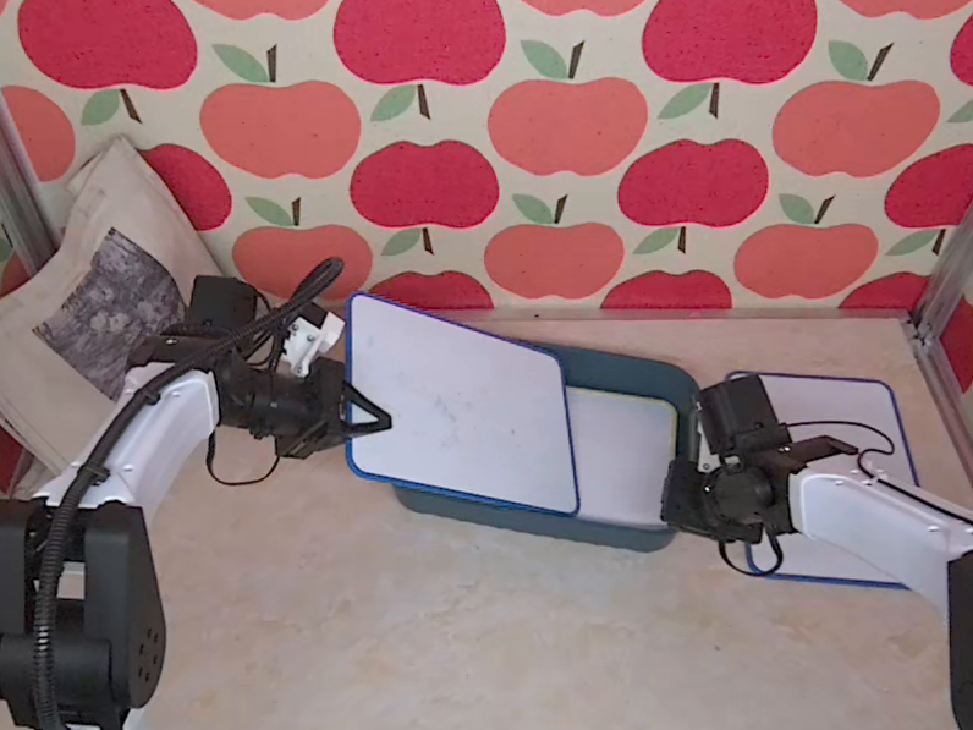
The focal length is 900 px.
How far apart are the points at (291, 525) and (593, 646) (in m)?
0.37
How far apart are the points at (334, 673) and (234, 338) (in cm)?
39.7
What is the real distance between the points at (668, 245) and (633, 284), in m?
0.08
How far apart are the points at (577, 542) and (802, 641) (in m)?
0.25
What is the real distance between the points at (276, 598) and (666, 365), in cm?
53.2
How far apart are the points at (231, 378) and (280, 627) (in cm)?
34.4
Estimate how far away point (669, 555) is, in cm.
99.6
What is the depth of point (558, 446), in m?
1.05
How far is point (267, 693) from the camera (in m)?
0.92
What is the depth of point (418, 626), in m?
0.95
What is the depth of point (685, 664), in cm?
92.7
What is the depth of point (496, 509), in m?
0.94
